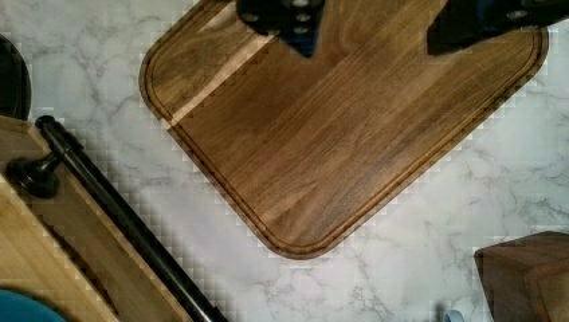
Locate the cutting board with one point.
(336, 146)
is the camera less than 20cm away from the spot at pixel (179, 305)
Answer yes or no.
No.
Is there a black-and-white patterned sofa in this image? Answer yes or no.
No.
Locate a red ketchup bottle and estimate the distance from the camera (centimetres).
No red ketchup bottle in this image.
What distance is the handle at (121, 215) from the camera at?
Roughly 39cm.
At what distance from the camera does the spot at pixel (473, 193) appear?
Roughly 45cm.
